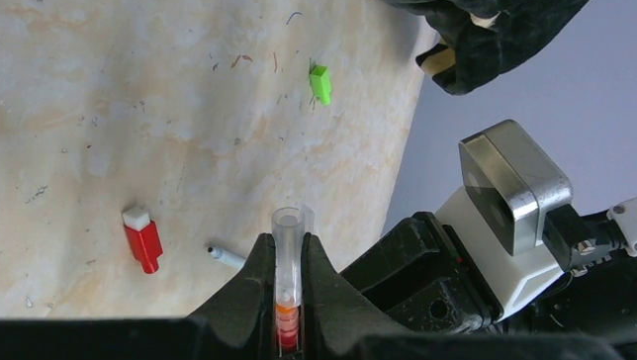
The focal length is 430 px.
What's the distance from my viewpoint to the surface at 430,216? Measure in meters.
It's 0.211 m away.
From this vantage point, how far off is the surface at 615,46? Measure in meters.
That's 0.649 m.
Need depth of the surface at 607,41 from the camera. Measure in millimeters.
The camera is 653 mm from the surface at 607,41.
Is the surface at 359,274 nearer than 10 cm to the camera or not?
No.
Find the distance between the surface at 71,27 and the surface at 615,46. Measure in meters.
About 0.728 m.
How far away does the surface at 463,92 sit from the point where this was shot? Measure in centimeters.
Around 50.4 cm.
